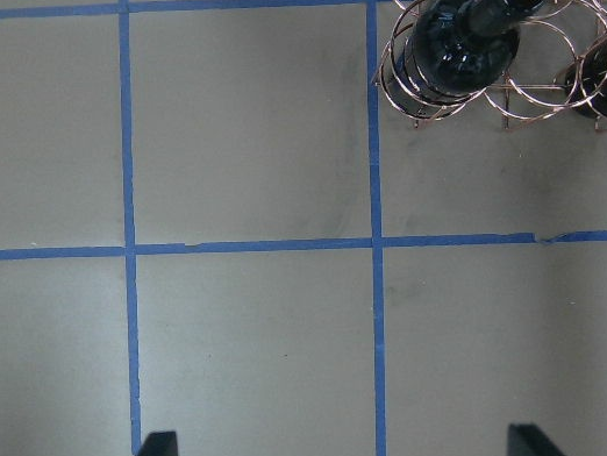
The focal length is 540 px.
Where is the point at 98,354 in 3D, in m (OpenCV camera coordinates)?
(-0.206, 0.127, 0.539)

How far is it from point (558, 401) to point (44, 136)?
1.884ft

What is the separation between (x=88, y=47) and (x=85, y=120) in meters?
0.072

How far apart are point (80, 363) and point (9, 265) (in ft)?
0.398

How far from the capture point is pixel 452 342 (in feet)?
1.752

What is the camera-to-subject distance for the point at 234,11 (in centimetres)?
53.6

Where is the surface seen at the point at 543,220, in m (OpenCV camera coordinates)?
(0.235, -0.007, 0.532)

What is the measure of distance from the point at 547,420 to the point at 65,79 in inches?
23.04

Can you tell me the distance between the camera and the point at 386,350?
53.5cm

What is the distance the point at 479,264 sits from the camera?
0.533 metres

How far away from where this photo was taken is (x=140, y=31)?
0.537 meters

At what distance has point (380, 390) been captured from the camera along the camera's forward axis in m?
0.535

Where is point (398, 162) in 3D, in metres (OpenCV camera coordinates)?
(0.093, -0.065, 0.534)

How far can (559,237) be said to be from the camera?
53.2 cm

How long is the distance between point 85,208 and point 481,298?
40.3cm

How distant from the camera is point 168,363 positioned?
538 millimetres

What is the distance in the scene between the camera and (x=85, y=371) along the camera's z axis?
539 millimetres

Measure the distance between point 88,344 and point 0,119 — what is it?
0.794 feet
